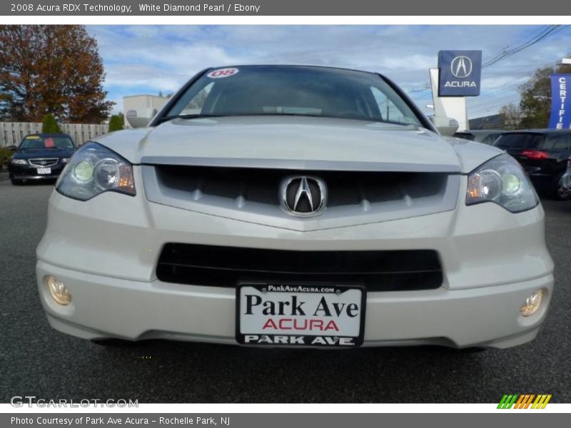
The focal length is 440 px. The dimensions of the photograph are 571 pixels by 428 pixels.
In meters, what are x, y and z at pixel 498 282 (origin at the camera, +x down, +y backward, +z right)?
(0.22, -1.40, 0.67)

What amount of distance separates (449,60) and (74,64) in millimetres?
21939

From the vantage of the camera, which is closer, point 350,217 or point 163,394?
point 350,217

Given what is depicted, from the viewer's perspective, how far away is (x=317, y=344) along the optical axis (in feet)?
4.53

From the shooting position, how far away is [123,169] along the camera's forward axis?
147 cm

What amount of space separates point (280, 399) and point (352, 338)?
0.49 meters

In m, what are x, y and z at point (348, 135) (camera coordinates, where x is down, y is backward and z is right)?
(-0.29, -1.63, 0.23)

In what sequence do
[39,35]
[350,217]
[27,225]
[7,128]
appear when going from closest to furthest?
[350,217] < [27,225] < [7,128] < [39,35]

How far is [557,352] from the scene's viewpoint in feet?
6.81

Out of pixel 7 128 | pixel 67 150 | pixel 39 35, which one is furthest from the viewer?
pixel 39 35

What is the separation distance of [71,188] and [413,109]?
1.79m

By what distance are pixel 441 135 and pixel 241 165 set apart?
1.22 m

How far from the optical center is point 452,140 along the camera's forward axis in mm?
1945

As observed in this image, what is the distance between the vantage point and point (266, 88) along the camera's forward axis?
8.18ft

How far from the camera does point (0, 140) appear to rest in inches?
774

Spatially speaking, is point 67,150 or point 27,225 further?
point 67,150

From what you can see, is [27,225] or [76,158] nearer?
[76,158]

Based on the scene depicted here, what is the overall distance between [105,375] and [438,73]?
85.9ft

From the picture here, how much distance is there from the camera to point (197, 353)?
6.41ft

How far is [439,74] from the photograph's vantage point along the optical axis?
24297mm

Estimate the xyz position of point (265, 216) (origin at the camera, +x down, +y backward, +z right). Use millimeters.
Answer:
(7, -1325, -59)

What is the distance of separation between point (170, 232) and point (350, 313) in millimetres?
595

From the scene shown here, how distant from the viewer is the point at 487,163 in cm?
157
